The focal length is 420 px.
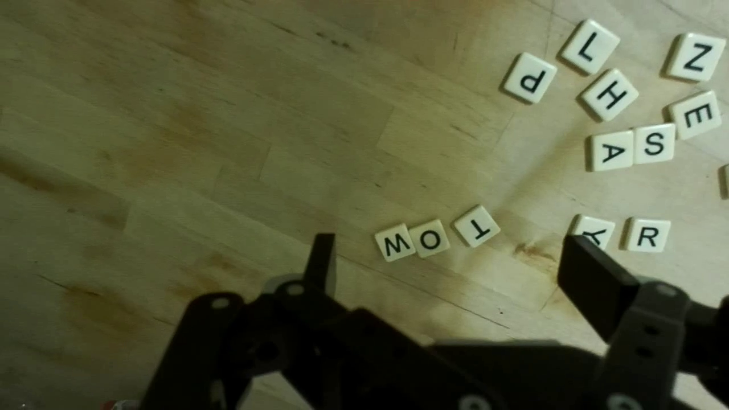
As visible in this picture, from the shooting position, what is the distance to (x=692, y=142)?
208 millimetres

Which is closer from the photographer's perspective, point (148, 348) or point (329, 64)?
point (329, 64)

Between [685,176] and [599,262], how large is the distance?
12.4 centimetres

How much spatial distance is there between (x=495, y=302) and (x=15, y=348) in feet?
1.081

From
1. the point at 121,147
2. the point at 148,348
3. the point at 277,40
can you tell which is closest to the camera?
the point at 277,40

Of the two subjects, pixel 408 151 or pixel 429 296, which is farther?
pixel 429 296

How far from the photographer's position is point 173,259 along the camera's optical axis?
258 millimetres

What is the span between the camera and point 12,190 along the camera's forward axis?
0.253 metres

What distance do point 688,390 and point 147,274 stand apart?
34.4 cm

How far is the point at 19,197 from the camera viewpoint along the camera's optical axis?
254 mm

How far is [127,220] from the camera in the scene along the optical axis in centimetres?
25.2

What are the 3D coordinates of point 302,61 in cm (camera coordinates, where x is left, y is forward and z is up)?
(3.3, 21.2, 7.4)

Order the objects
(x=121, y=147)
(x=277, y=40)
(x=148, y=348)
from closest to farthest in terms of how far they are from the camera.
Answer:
1. (x=277, y=40)
2. (x=121, y=147)
3. (x=148, y=348)

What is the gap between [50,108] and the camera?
9.19 inches

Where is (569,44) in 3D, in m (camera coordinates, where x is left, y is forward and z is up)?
(-0.094, 0.195, 0.076)

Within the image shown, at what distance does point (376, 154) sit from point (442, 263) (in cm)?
7.5

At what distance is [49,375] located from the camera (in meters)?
0.299

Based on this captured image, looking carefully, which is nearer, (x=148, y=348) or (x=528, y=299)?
(x=528, y=299)

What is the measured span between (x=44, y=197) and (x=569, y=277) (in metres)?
0.288

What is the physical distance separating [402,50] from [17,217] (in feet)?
0.833

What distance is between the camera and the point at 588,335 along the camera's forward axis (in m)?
0.250

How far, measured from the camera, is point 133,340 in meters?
0.282

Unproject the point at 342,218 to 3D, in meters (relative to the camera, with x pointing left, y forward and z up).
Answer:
(0.014, 0.239, -0.007)
